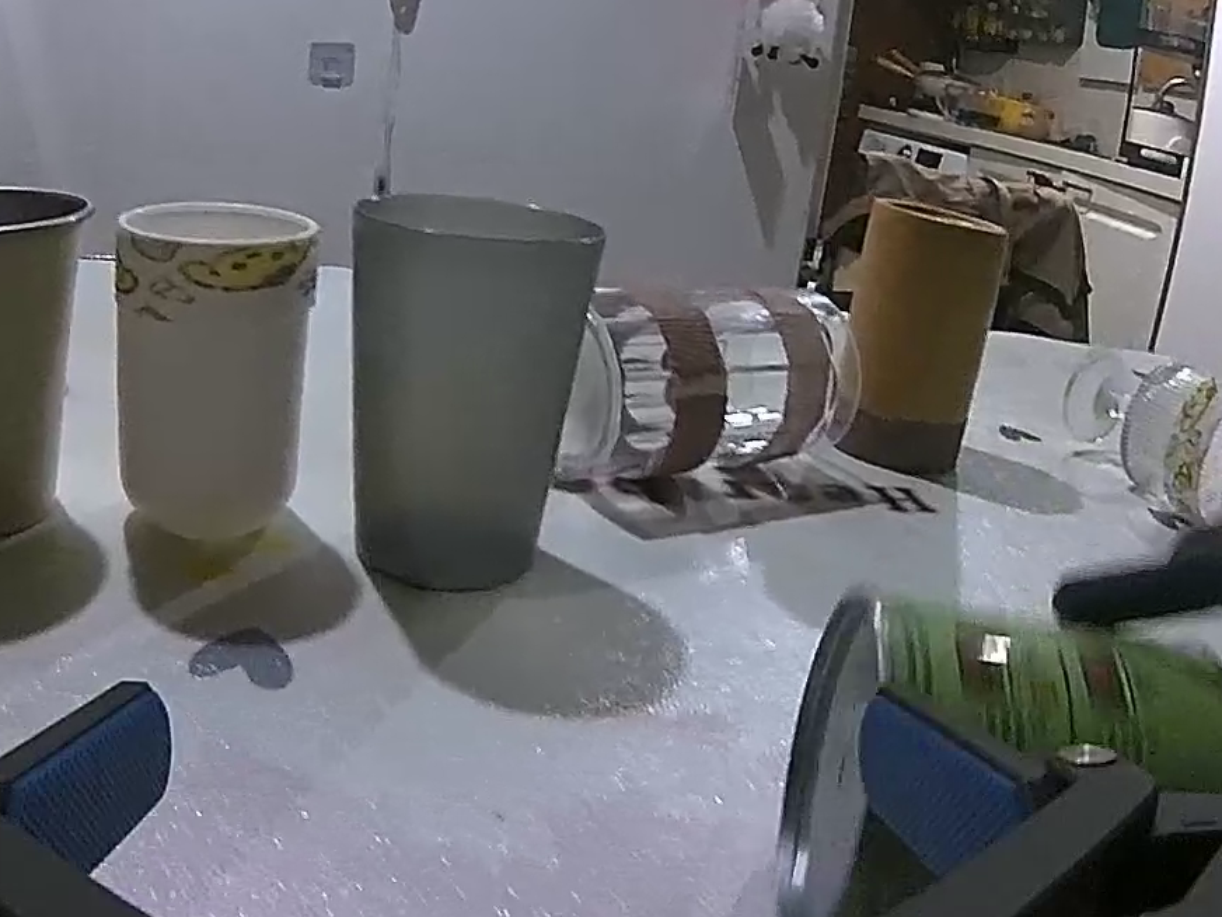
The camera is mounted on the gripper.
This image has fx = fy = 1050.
0.028 m wide hole, the grey tumbler at pixel (465, 289) pass or not
(Y/N) N
Need the white cup at pixel (209, 282)'s length. Roughly is fine. About 0.11 m
how long is the grey tumbler at pixel (465, 289) actually, not in the image
Roughly is fine. About 0.13 m
How wide is the white cup at pixel (209, 282) from the gripper's point of view? Roughly is fine. About 0.06 m
I'm wondering how far the grey tumbler at pixel (465, 289) is from the white cup at pixel (209, 282). Roughly is fine. About 0.07 m
